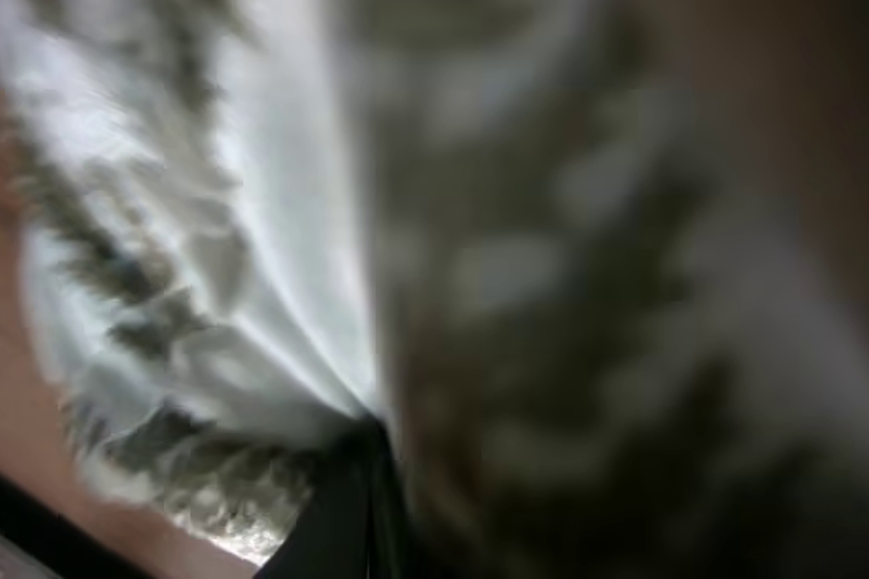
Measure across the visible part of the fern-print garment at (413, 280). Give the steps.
Actual size: about 15.8 cm
Edge pixels: (27, 280), (826, 280)
Size in the image = 826 - 27 = 799 px
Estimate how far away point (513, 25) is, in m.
0.070
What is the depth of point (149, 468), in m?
0.121
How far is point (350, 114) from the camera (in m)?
0.084
